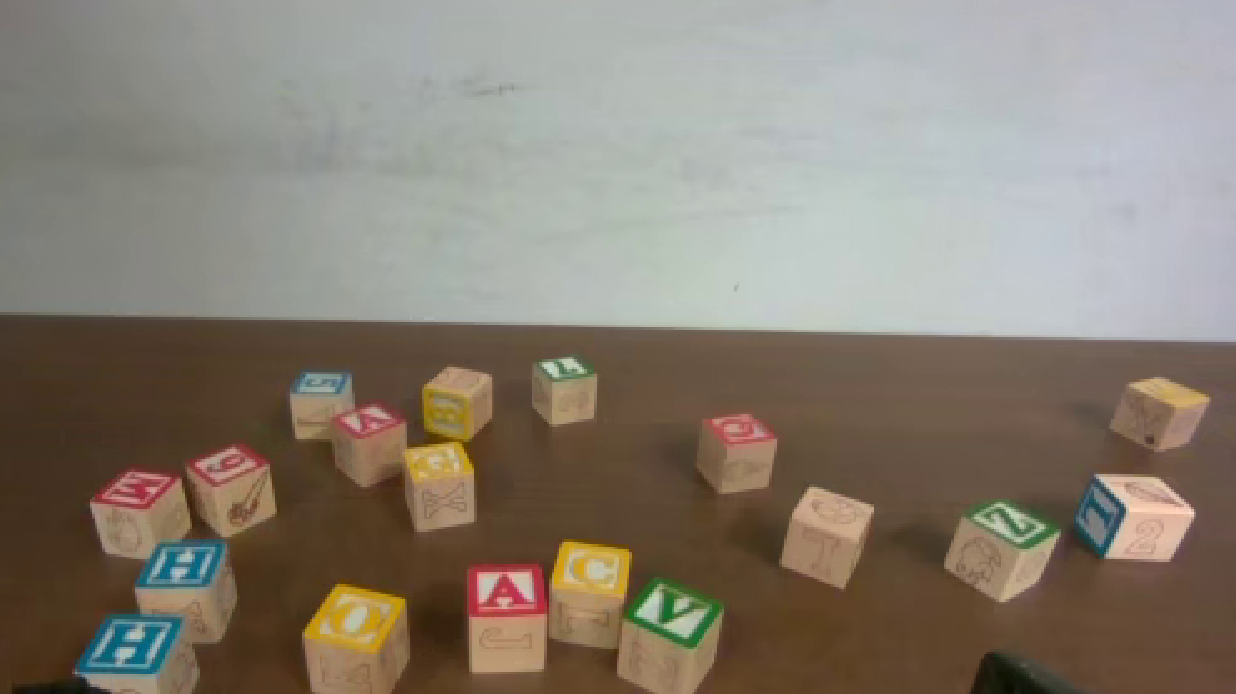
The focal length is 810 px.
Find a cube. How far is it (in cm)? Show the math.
Location: (508, 615)
Edges: (506, 565), (506, 670)
Size in pixels = 670 - 565 = 105 px
True size: about 4.1 cm
Depth = focal length * true size / size in pixels = 810 * 4.1 / 105 = 31.6 cm
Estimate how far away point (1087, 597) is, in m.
0.37
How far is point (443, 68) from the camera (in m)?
0.54
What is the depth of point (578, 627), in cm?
33.1
